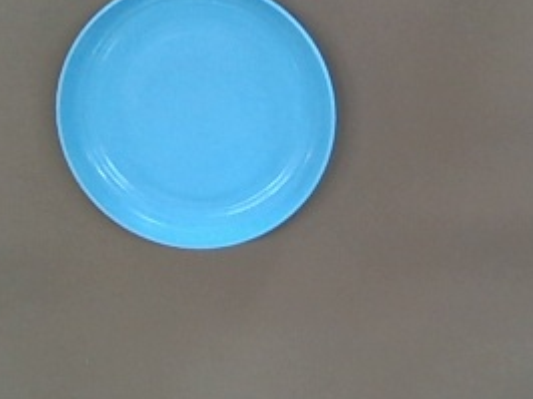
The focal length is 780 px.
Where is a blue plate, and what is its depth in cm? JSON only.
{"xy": [197, 111], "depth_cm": 56.7}
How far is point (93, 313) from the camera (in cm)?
61.7
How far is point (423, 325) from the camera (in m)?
0.622
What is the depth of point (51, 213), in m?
0.595
